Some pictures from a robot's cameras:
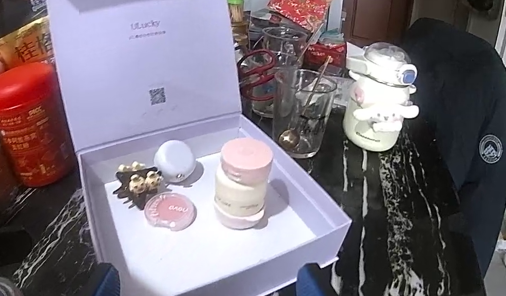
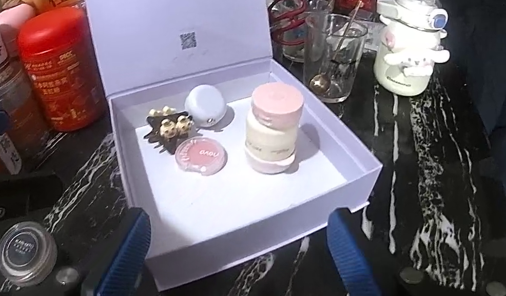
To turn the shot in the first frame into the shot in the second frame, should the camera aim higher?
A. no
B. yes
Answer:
A.
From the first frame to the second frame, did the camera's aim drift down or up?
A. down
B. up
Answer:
A.
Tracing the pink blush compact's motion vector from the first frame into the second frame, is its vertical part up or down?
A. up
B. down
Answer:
A.
